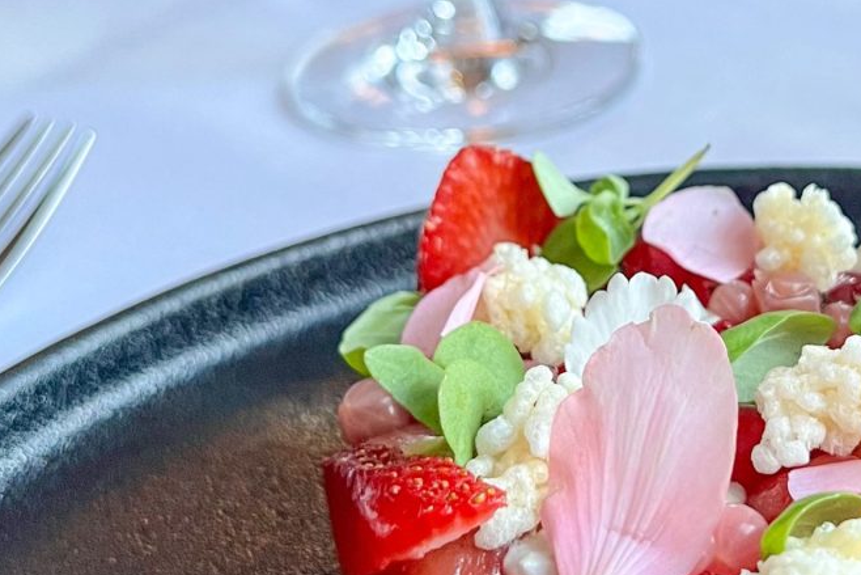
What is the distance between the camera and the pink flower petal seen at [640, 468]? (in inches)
9
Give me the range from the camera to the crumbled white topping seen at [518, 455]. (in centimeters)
23
